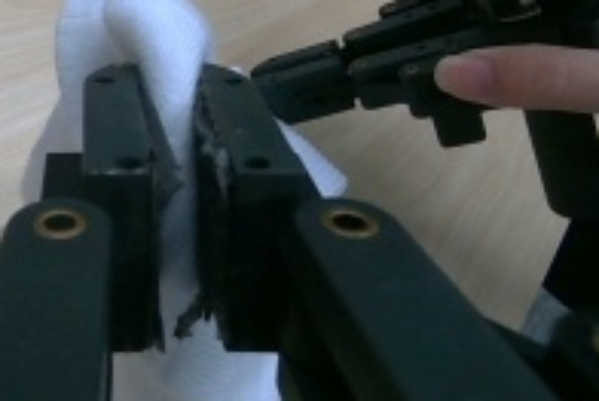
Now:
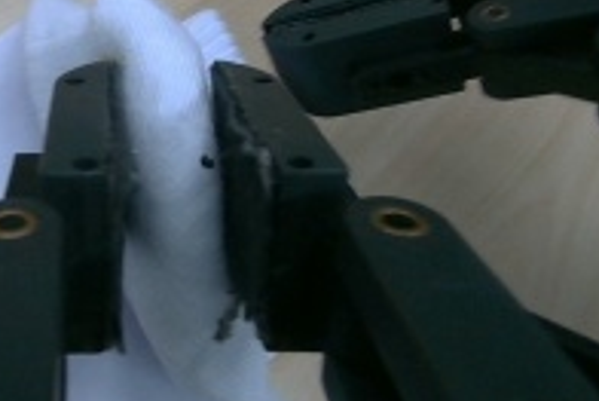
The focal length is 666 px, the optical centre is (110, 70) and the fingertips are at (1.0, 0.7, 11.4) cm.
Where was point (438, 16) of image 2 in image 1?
[336, 66]
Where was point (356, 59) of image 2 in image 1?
[297, 90]
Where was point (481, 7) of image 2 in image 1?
[355, 61]
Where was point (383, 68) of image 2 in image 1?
[310, 94]
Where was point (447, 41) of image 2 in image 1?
[342, 79]
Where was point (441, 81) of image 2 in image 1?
[340, 99]
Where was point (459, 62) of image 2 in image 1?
[347, 89]
